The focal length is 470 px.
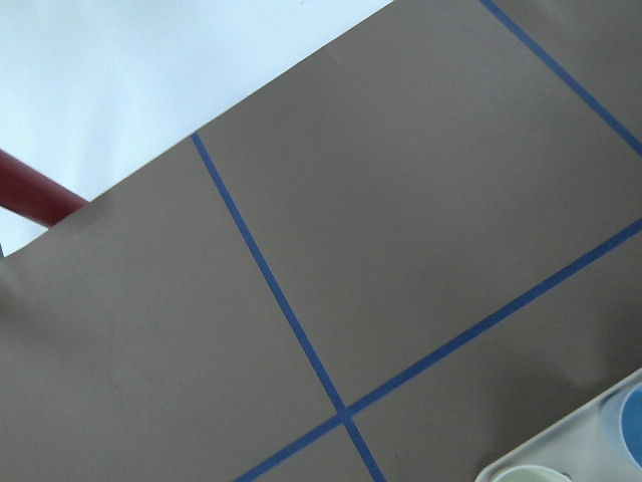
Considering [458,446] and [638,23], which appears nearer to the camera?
[458,446]

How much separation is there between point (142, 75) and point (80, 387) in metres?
0.540

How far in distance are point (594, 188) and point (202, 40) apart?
661 mm

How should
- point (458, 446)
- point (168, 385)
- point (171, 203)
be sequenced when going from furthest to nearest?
point (171, 203) → point (168, 385) → point (458, 446)

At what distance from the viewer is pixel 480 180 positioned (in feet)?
1.670

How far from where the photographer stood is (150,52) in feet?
2.729

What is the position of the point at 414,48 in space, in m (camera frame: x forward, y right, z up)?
(0.582, 0.116, 0.243)

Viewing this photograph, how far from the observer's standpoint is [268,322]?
514 millimetres

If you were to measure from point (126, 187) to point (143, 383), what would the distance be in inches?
10.09

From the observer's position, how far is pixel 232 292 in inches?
21.07

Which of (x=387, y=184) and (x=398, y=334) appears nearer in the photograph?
(x=398, y=334)

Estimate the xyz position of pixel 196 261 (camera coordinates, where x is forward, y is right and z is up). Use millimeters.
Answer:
(559, -150, -21)

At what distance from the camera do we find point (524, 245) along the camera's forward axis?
0.476 m

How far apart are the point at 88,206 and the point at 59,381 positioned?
22.4 centimetres

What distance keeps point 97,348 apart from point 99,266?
10.4 centimetres

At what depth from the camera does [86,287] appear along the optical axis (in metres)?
0.584

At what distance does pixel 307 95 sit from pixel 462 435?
1.406 feet

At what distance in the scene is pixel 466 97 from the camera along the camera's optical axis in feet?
1.786

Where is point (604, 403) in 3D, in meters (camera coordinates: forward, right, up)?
(0.413, 0.252, -0.142)

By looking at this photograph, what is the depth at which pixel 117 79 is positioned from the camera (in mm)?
830

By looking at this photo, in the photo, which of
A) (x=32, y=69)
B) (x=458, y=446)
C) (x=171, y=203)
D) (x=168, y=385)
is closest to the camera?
(x=458, y=446)

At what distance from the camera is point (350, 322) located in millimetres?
493
